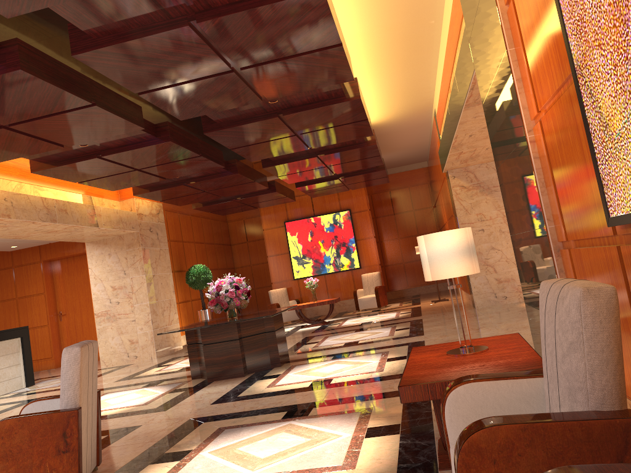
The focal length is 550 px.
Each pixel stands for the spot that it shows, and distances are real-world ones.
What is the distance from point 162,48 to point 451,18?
3.41m

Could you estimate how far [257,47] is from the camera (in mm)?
5002

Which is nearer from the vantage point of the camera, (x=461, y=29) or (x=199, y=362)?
(x=461, y=29)

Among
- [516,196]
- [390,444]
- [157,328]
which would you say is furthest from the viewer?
[157,328]

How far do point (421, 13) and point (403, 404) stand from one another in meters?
4.84

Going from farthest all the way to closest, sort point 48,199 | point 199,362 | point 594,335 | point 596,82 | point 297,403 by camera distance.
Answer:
point 48,199
point 199,362
point 297,403
point 596,82
point 594,335

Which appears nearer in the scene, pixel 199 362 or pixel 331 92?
pixel 331 92

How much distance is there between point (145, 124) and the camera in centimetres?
724

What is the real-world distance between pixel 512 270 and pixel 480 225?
1.03m

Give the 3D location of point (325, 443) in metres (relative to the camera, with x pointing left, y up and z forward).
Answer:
(-0.07, -1.58, 3.76)

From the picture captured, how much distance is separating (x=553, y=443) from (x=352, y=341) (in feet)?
24.1

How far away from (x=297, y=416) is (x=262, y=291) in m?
13.8

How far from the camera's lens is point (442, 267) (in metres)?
3.22

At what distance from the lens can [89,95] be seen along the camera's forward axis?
5.63 metres

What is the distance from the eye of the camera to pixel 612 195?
2266 mm

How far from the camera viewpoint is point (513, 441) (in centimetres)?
166

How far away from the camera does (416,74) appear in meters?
9.22

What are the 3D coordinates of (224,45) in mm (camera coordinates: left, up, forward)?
(807, 1500, 4851)

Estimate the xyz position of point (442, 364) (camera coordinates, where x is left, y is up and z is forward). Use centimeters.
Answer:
(-71, -84, 305)

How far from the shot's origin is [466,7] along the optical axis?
15.7 feet

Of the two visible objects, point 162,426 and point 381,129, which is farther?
point 381,129

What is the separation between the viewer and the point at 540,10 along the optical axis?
9.54 ft

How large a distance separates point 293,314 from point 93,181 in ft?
24.6
